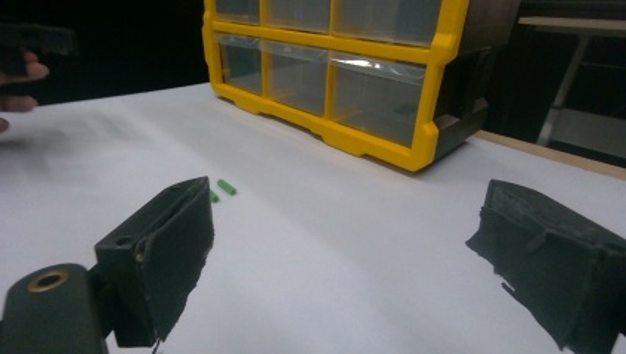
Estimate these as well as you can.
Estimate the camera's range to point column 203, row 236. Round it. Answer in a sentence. Along the camera's viewing axis, point column 203, row 236 is 9 cm out.
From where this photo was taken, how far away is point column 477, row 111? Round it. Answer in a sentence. From the viewpoint of this photo, point column 477, row 111 is 36 cm away.
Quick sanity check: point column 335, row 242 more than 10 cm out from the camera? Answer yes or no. yes
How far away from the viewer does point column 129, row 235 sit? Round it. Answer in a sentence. The camera sees point column 129, row 235 at a depth of 6 cm.
